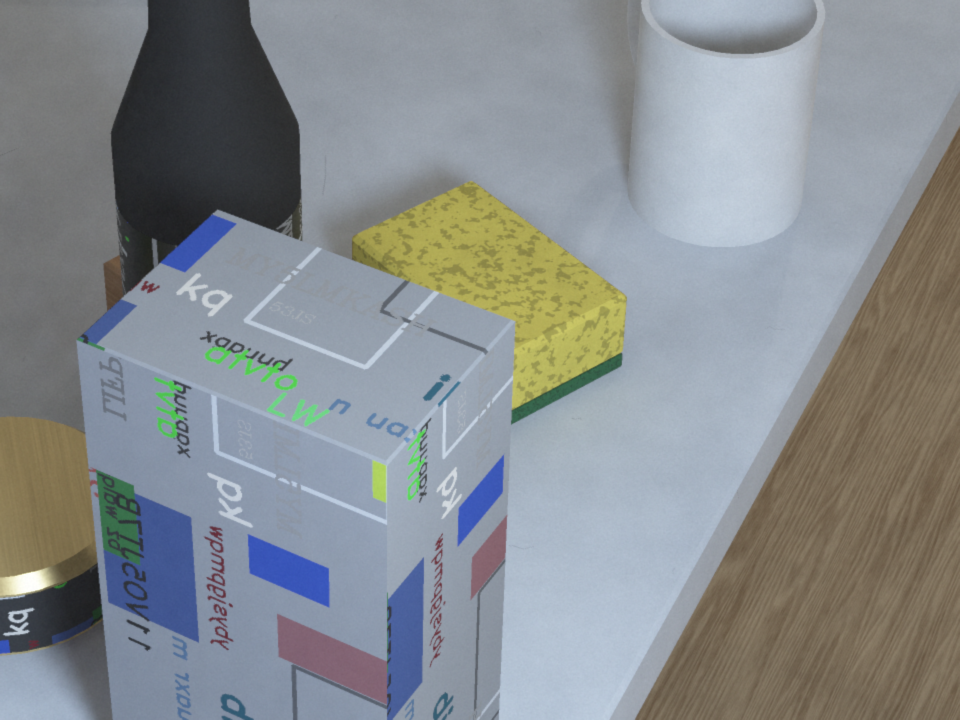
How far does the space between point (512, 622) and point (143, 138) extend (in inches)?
7.88

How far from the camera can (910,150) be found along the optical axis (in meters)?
1.09

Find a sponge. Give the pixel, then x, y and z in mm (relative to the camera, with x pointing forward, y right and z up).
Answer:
(508, 283), at (967, 10, 28)

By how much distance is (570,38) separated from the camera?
1151 millimetres

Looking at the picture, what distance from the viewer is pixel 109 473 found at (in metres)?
0.75

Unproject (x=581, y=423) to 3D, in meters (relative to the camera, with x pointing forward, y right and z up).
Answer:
(0.961, 0.036, -0.023)

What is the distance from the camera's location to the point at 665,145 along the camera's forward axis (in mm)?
1021

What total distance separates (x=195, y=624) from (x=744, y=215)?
13.63 inches

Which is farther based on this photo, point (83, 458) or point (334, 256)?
point (83, 458)

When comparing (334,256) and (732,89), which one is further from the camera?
(732,89)

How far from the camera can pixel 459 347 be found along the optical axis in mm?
723

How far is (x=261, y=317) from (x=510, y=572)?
20.3 cm

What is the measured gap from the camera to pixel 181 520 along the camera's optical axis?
745 mm

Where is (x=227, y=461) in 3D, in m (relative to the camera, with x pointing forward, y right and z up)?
(0.720, -0.068, -0.027)

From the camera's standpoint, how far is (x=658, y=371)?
3.228 ft

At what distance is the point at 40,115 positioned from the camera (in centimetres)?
109.8

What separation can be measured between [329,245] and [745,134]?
0.17m

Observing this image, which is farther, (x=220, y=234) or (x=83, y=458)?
(x=83, y=458)
